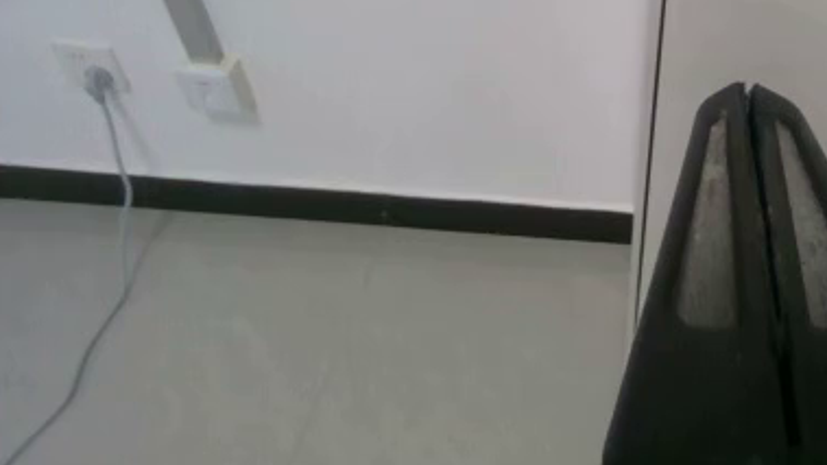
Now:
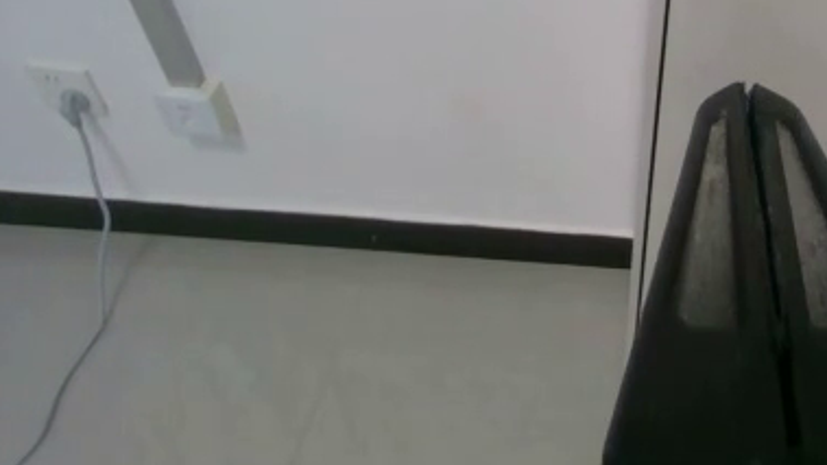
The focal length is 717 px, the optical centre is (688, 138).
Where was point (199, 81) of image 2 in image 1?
[218, 58]
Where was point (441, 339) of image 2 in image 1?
[450, 309]
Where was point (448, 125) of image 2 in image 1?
[457, 101]
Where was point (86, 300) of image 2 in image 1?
[108, 271]
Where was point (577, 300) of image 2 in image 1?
[580, 272]
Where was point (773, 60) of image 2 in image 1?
[766, 22]
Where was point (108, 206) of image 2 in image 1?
[130, 182]
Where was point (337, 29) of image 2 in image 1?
[351, 7]
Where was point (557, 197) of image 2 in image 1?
[561, 173]
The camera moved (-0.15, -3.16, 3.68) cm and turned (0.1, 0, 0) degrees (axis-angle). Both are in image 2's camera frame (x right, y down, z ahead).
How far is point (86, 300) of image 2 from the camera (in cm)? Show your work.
In image 1: (108, 271)
Lens distortion: too large to triangulate
Estimated depth: about 96.0 cm
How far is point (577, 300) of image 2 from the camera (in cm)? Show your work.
In image 1: (580, 272)
Lens distortion: small
Without the rotation = (580, 272) rotated by (-0.1, 0, 0) degrees = (580, 273)
Parallax in y = 273 - 300 = -27 px
Pixels from centre = 273 - 138 = 135 px
Depth = (focal length * move down - pixels from centre * move ahead) / parallax = (717 * (-3.16) - 135 * 3.68) / (-27) = (-2265.72 - 496.8) / (-27) = -2762.52 / (-27) = 102.3 cm
